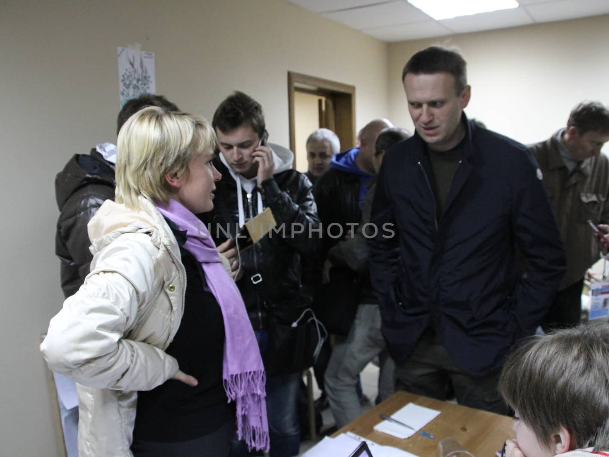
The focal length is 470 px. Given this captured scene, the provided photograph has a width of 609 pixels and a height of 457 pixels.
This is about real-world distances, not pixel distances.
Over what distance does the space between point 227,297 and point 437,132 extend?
3.11ft

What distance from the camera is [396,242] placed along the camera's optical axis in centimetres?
193

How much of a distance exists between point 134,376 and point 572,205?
8.08 ft

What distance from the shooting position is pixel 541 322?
1.66m

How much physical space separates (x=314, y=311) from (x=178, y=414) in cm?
127

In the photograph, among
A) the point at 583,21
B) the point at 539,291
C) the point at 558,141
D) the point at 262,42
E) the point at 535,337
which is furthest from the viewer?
the point at 583,21

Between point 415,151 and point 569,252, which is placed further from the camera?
point 569,252

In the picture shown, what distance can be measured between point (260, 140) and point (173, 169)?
75 centimetres

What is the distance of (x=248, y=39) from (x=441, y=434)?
2787 mm

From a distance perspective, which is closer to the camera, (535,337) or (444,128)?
(535,337)

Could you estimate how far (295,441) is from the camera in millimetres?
2087

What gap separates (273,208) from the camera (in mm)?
1801

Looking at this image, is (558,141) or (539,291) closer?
(539,291)

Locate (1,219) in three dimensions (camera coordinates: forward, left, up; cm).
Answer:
(189, 123, 3)

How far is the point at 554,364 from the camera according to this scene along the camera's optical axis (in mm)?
774

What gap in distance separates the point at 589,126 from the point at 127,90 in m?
2.35

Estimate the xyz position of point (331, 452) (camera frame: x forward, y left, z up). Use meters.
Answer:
(1.21, -0.07, -0.57)

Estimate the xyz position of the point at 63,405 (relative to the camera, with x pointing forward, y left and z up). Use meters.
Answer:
(1.89, 0.97, -0.72)

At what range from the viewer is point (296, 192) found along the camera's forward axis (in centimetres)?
202

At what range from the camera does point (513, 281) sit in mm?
1695

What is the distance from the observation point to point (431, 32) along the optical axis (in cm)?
483

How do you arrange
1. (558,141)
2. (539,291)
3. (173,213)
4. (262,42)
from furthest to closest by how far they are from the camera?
(262,42), (558,141), (539,291), (173,213)

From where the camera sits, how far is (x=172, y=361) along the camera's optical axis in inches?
42.9
